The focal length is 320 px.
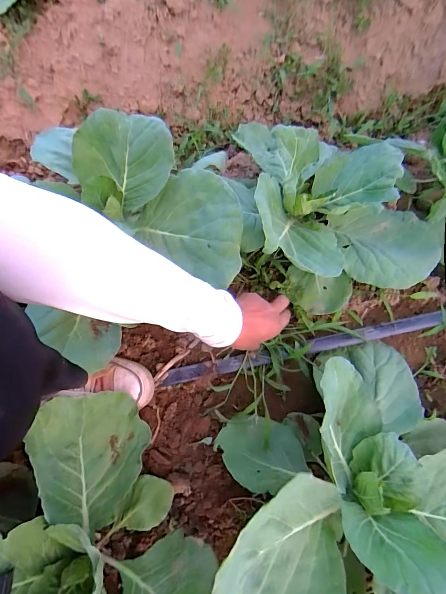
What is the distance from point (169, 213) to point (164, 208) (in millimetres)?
10

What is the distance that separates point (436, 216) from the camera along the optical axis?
49.9 cm

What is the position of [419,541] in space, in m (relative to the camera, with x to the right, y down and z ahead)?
(0.213, 0.265, 0.344)

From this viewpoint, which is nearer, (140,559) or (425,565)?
(425,565)

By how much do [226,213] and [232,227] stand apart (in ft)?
0.066

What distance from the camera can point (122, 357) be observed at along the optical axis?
0.483m

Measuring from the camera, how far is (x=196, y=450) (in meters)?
0.464

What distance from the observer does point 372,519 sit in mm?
369

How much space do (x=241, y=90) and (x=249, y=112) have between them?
0.172ft

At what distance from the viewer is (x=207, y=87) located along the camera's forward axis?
74.5 centimetres

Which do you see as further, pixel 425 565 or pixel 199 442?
pixel 199 442

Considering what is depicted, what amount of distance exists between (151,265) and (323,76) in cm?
77.8

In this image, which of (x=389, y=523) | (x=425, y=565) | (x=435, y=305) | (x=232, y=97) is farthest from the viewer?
(x=232, y=97)

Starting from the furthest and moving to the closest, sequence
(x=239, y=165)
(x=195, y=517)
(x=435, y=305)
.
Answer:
1. (x=239, y=165)
2. (x=435, y=305)
3. (x=195, y=517)

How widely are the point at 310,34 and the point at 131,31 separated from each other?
0.425 m

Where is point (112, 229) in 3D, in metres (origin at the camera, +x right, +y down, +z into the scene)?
(-0.090, -0.055, 0.263)

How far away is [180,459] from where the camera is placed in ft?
1.510

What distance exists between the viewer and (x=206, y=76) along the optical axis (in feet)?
2.423

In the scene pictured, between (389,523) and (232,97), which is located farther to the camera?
(232,97)

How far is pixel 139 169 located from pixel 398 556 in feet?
1.773

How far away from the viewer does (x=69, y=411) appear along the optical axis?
40.1 cm

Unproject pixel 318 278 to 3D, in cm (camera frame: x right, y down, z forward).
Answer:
(14.8, -2.9, 49.4)

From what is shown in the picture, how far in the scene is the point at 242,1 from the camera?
0.784 m
